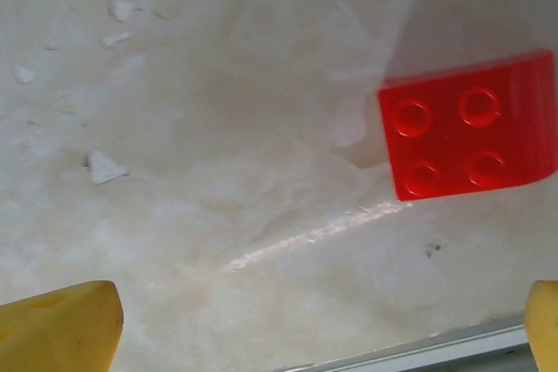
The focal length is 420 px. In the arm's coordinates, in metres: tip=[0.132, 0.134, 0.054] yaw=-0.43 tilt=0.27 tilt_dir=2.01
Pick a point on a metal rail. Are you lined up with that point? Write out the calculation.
Metal rail: at (428, 362)
Where the gripper would land: (353, 212)
Offset right in the image: about 0.028 m
Offset up in the image: about -0.056 m
Image right, in the arm's axes = (cos(yaw), sin(yaw)) = (cos(-0.43), sin(-0.43)) = (0.909, -0.417)
Image up, in the arm's axes = (-sin(yaw), cos(yaw)) = (0.417, 0.909)
Move = offset right * image right + offset up * image up = 0.028 * (0.909, -0.417) + (-0.056) * (0.417, 0.909) = (0.002, -0.063) m
Goal = tip + move = (0.132, 0.134) + (0.002, -0.063) = (0.134, 0.071) m
Distance to move = sqrt(0.002^2 + (-0.063)^2) = 0.063 m
Lined up (within 0.02 m)? 0.063 >= 0.02, so no
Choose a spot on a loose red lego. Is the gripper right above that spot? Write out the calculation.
Loose red lego: at (473, 142)
Where the gripper would land: (353, 212)
Offset right in the image: about 0.032 m
Offset up in the image: about 0.031 m
Image right, in the arm's axes = (cos(yaw), sin(yaw)) = (cos(-0.43), sin(-0.43)) = (0.909, -0.417)
Image up, in the arm's axes = (-sin(yaw), cos(yaw)) = (0.417, 0.909)
Move = offset right * image right + offset up * image up = 0.032 * (0.909, -0.417) + 0.031 * (0.417, 0.909) = (0.042, 0.015) m
Goal = tip + move = (0.132, 0.134) + (0.042, 0.015) = (0.174, 0.149) m
Distance to move = sqrt(0.042^2 + 0.015^2) = 0.045 m
Lined up (within 0.02 m)? 0.045 >= 0.02, so no
